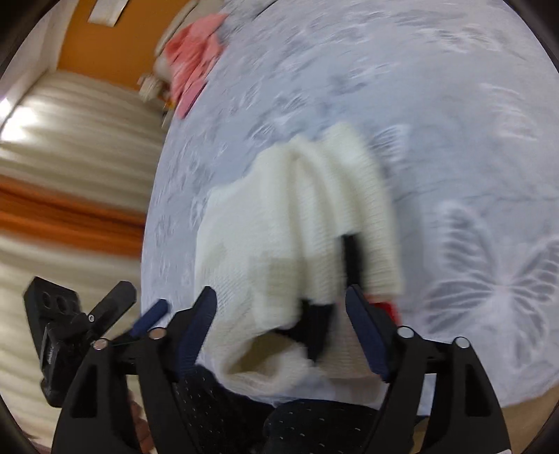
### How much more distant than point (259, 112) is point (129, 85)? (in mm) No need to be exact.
1148

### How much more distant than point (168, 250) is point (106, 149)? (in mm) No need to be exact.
775

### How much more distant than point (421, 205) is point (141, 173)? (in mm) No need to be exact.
1428

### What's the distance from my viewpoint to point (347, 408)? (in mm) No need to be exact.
144

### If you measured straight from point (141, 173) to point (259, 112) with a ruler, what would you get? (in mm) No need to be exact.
1728

